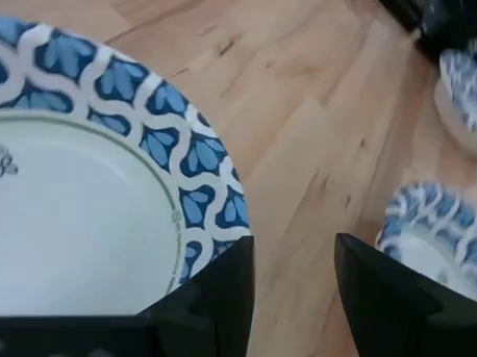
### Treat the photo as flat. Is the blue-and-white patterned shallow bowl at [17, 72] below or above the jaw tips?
Above.

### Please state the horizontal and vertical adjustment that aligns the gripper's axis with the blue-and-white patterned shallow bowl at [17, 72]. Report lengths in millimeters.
Left by 126 mm / up by 54 mm.

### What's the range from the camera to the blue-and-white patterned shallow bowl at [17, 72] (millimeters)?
157 mm.

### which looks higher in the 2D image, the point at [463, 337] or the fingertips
The fingertips.

